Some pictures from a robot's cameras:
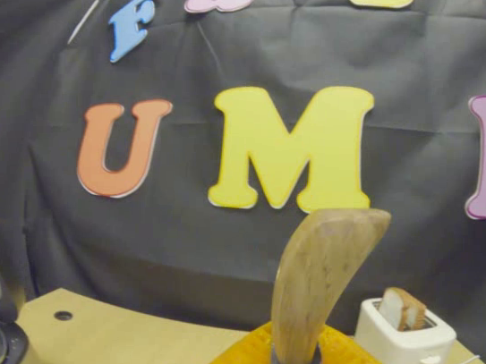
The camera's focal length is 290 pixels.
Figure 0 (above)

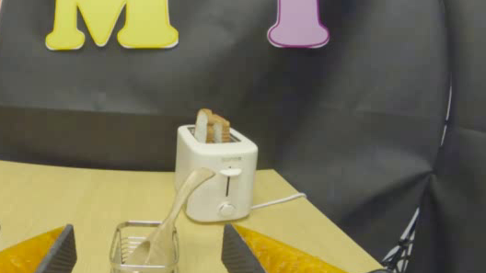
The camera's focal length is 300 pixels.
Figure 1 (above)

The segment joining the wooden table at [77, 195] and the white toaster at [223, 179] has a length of 13 inches.
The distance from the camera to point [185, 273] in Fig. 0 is 27 inches.
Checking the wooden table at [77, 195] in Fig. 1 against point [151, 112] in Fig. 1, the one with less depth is the wooden table at [77, 195] in Fig. 1.
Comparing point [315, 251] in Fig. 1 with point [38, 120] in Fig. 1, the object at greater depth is point [38, 120] in Fig. 1.
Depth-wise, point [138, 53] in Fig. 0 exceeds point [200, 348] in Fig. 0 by 11 inches.
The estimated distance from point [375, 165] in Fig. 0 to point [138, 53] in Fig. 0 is 32 inches.
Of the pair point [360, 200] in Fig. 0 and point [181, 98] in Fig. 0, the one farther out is point [181, 98] in Fig. 0.
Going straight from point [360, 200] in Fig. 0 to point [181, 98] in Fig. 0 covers 21 inches.
